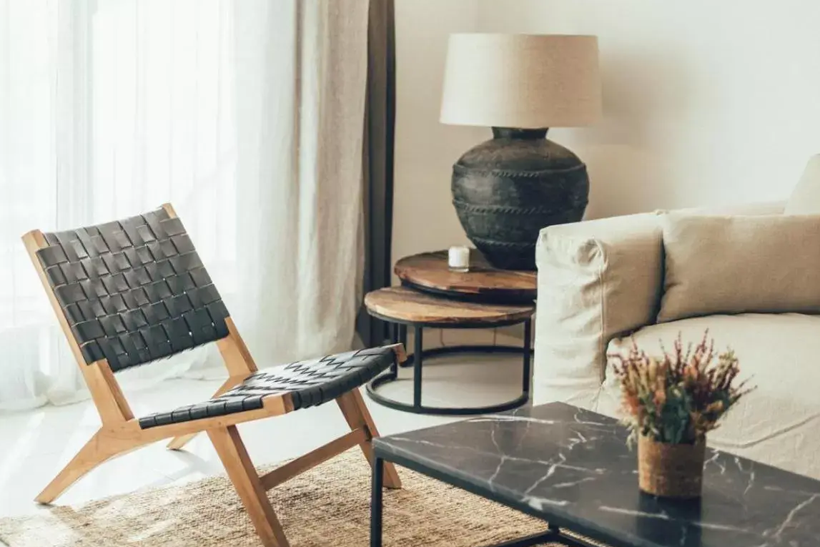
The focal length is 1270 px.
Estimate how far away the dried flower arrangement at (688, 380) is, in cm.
224.4
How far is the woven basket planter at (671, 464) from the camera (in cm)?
229.3
